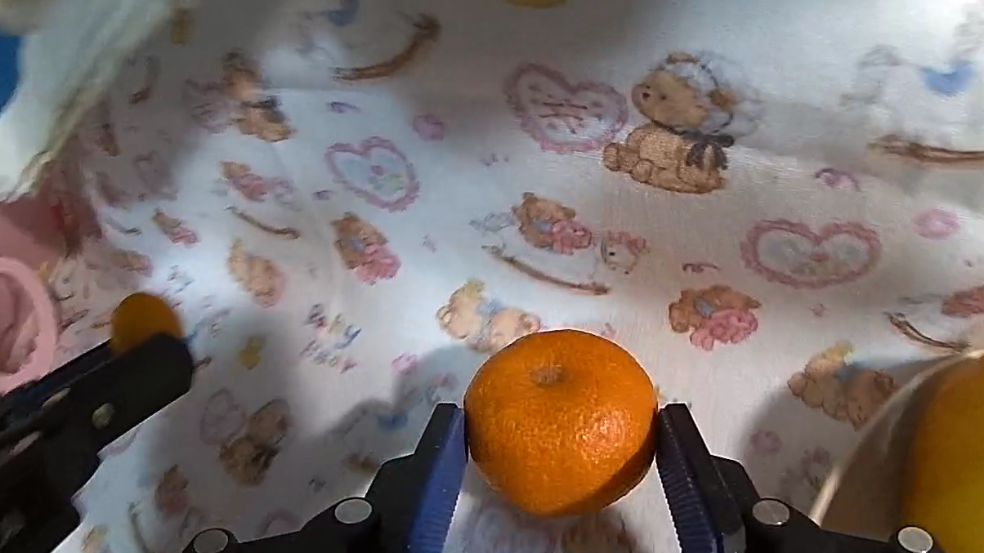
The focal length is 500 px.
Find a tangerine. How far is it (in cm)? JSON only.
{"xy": [559, 407], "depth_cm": 11.0}
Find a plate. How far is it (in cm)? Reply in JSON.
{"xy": [858, 499], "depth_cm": 11.6}
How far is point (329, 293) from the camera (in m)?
0.20
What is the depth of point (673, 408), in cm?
11.6
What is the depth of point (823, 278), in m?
0.12
